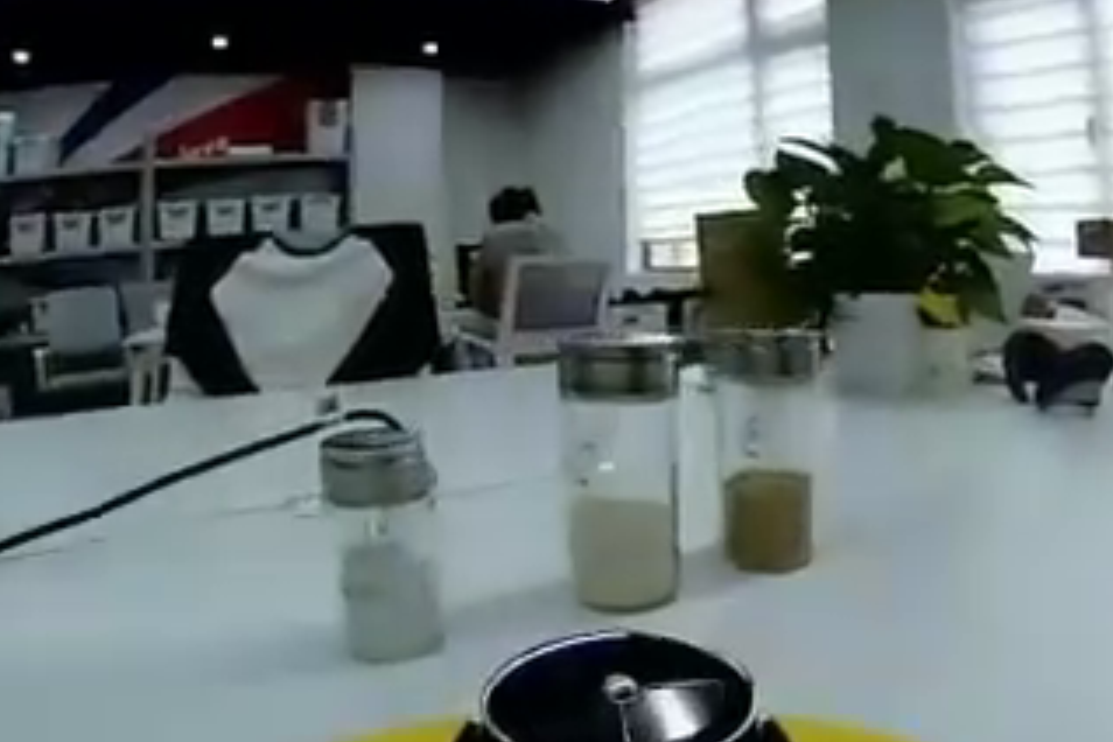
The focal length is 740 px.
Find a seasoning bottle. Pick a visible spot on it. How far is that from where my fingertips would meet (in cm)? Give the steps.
Where the fingertips would meet: at (614, 682), depth: about 12.4 cm
Seasoning bottle: at (617, 379), depth: about 31.3 cm
Forward = object depth - fingertip depth = 31.3 - 12.4 = 18.9 cm
Right of the fingertips: about -0.2 cm
Down from the fingertips: about -5.9 cm
Total distance = sqrt(forward^2 + right^2 + down^2) = sqrt(18.9^2 + (-0.2)^2 + (-5.9)^2) = 19.8 cm
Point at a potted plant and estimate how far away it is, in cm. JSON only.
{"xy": [890, 232], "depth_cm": 87.6}
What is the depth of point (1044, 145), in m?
2.14
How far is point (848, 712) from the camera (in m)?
0.24
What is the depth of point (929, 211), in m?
0.84
